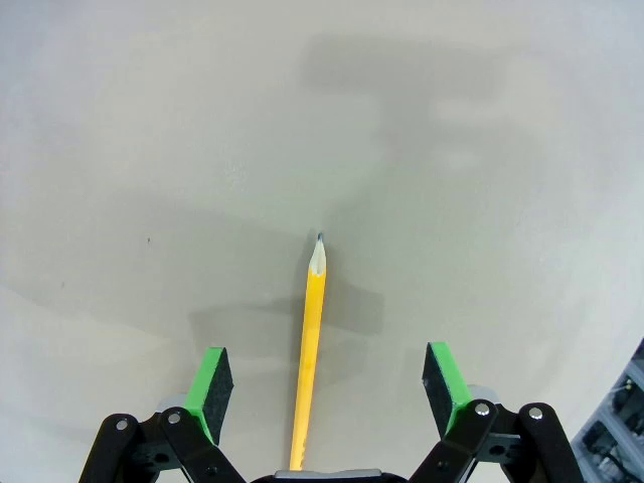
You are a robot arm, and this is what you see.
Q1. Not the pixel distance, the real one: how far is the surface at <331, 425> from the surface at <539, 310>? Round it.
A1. 13 centimeters

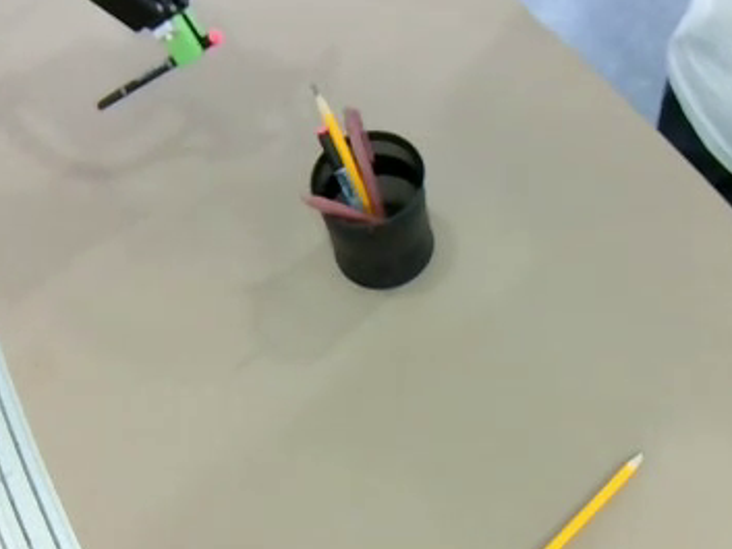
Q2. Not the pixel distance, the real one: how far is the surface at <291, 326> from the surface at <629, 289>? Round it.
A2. 27 centimeters

